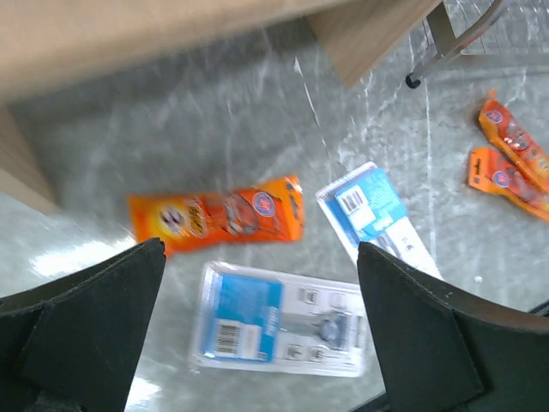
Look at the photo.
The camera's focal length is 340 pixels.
> how far till the fingertips are even with the blister pack at column 279, row 322
(Unit: cm) Leave out the unit.
4.9
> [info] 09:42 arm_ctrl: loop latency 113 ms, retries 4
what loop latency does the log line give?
113 ms
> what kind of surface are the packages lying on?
They're lying on a grey floor with a marbled look.
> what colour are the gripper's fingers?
black
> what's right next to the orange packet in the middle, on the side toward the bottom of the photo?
a blue and white package
